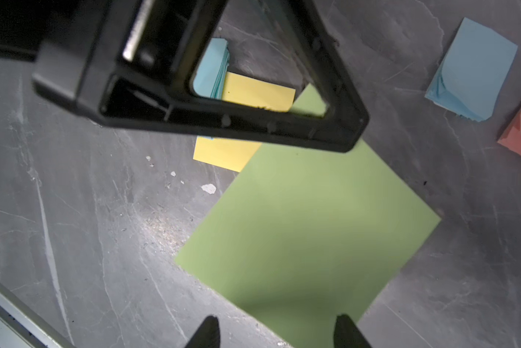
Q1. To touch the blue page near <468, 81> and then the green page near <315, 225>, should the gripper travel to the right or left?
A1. left

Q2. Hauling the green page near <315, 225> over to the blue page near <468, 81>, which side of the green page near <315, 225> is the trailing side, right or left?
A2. left

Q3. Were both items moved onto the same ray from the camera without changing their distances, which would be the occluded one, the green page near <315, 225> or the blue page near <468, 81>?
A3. the blue page

